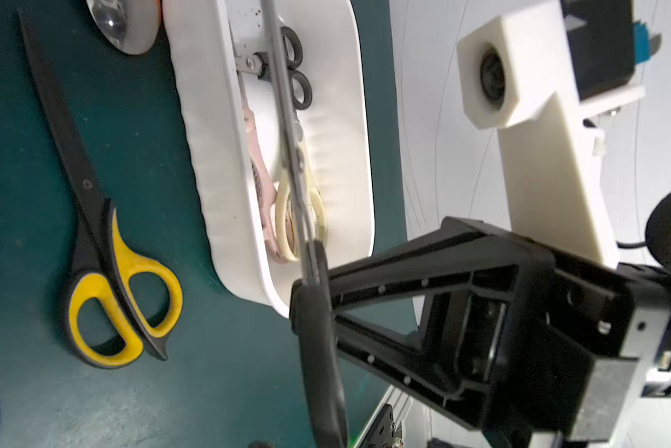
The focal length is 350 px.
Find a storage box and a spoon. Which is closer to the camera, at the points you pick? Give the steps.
Storage box: at (201, 138), depth ≈ 22.2 cm
Spoon: at (121, 14), depth ≈ 19.4 cm
Depths: 19.4 < 22.2
Answer: spoon
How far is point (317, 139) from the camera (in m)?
0.337
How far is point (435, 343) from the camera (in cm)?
14.6
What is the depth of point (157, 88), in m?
0.219
